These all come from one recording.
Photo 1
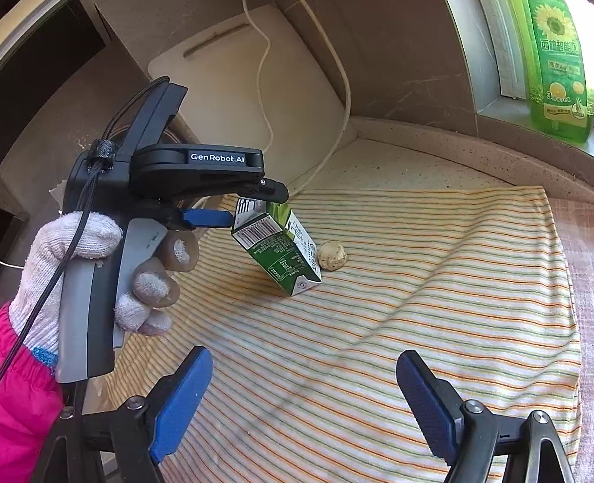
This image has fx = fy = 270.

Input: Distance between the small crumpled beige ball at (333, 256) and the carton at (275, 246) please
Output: The distance is about 64 millimetres.
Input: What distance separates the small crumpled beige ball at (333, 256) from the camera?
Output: Approximately 276 millimetres.
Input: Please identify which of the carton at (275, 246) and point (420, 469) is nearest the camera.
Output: I'd say point (420, 469).
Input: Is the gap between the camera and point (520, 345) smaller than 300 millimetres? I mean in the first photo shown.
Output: yep
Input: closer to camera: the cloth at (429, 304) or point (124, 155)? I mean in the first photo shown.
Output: Going with point (124, 155).
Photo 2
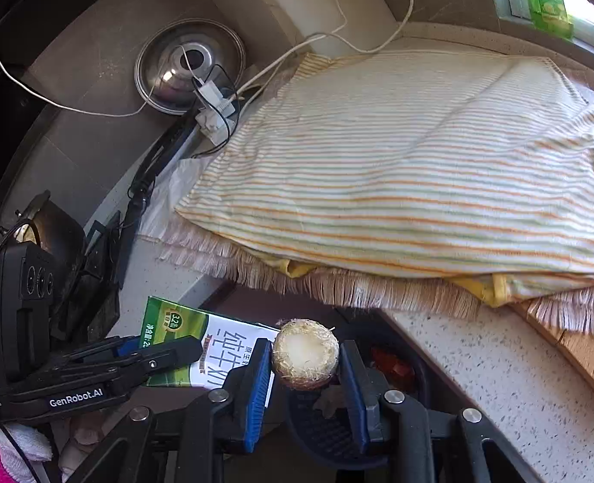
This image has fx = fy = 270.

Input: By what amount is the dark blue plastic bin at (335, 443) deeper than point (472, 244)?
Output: 242 millimetres farther.
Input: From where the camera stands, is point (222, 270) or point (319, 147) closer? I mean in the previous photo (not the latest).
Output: Point (222, 270) is nearer.
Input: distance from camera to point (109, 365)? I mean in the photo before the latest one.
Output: Looks like 113 millimetres.
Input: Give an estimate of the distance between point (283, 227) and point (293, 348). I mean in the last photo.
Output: That's roughly 153 millimetres.
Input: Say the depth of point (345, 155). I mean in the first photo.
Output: Looks like 486 millimetres.
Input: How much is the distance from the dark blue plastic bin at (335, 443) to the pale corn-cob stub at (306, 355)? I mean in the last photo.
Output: Close to 435 millimetres.
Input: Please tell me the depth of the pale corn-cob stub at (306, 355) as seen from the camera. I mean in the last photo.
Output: 102 millimetres from the camera.
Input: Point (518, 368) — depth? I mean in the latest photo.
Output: It's roughly 106 millimetres from the lens.
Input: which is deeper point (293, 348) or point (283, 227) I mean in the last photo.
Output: Point (283, 227), I'd say.
